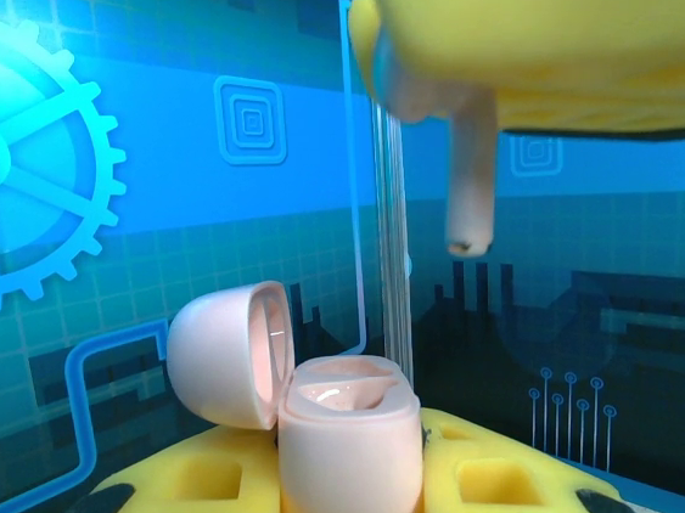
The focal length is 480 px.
From this vantage point, how far off is the case @ 349,454 (centimetres)? Roughly is fine. Format: JSON
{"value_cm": 6}
Which is farther away in this picture, pixel 198,196 or pixel 516,320? Format: JSON
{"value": "pixel 516,320"}
What is the Euclidean distance between pixel 142,400 and the case @ 349,454 (centimetres)? Roughly is fine. Format: JSON
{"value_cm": 57}
Give me the depth of pixel 142,400. Report lengths in centimetres. Roughly is fine. Format: JSON
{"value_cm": 56}
